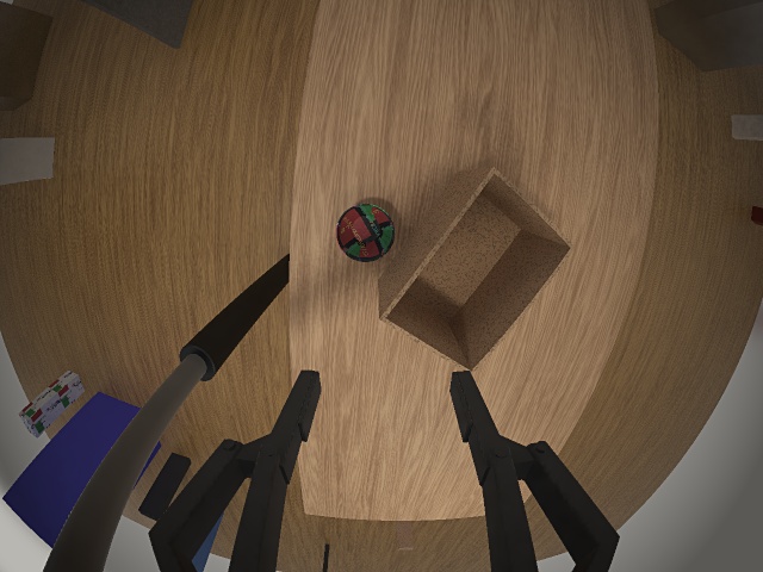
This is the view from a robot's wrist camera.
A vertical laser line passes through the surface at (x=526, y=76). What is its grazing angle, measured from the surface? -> 90 deg
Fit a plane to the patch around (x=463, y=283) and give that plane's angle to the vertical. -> 90 deg
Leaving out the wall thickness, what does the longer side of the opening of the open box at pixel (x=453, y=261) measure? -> 0.21 metres
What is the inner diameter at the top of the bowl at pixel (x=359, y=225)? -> 0.08 metres
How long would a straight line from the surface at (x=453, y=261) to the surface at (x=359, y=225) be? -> 0.16 metres
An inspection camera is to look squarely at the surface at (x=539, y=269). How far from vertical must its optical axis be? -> 90 deg
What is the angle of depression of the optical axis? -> 71 deg
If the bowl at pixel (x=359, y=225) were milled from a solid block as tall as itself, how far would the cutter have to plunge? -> 0.04 metres
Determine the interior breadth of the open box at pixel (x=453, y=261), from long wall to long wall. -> 0.14 metres
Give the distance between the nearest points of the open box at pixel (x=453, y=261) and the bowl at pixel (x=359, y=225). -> 0.02 metres
